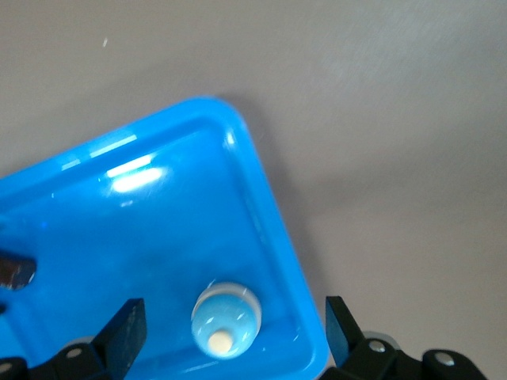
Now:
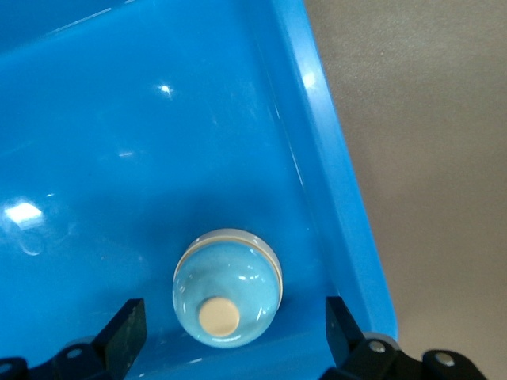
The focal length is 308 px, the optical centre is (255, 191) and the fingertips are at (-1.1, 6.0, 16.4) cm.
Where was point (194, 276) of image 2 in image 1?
[206, 316]
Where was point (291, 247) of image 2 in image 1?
[265, 292]
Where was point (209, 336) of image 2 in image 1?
[214, 352]
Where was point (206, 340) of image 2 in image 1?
[212, 355]
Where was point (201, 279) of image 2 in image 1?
[210, 318]
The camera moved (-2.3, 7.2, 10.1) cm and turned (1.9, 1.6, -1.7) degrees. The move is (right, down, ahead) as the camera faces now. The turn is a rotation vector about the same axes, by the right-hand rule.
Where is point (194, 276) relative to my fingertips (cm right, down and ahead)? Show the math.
Same point in image 1: (206, 316)
Lens distortion: small
Corrected for the turn = (206, 316) rotated by (-1.9, -1.6, 1.7) degrees = (192, 327)
Parallax in y = 327 − 276 = 51 px
Pixels from centre = 327 − 191 = 136 px
Depth = (focal length × move down − pixels from centre × move ahead) ÷ parallax = (308 × 7.2 − 136 × 10.1) ÷ 51 = (2217.6 − 1373.6) ÷ 51 = 844 ÷ 51 = 16.5 cm
Right of the camera = (x − centre x) × depth ÷ focal length = (194 − 255) × 16.5 ÷ 308 = -3.3 cm
Down from the camera = (y − centre y) × depth ÷ focal length = (276 − 191) × 16.5 ÷ 308 = 4.6 cm
From the fingertips = (right, down, depth) − fingertips = (-3.3, 4.6, 16.5) − (-1.1, 6.0, 16.4) = (-2.2, -1.4, 0.1) cm
Between the fingers? maybe
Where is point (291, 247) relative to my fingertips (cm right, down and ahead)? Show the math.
Same point in image 1: (265, 292)
Lens distortion: small
Corrected for the turn = (265, 292) rotated by (-1.9, -1.6, 1.7) degrees = (253, 304)
Parallax in y = 304 − 247 = 57 px
Pixels from centre = 304 − 191 = 113 px
Depth = (focal length × move down − pixels from centre × move ahead) ÷ parallax = (308 × 7.2 − 113 × 10.1) ÷ 57 = (2217.6 − 1141.3) ÷ 57 = 1076.3 ÷ 57 = 18.9 cm
Right of the camera = (x − centre x) × depth ÷ focal length = (291 − 255) × 18.9 ÷ 308 = 2.2 cm
Down from the camera = (y − centre y) × depth ÷ focal length = (247 − 191) × 18.9 ÷ 308 = 3.4 cm
From the fingertips = (right, down, depth) − fingertips = (2.2, 3.4, 18.9) − (-1.1, 6.0, 16.4) = (3.3, -2.6, 2.5) cm
Between the fingers? no
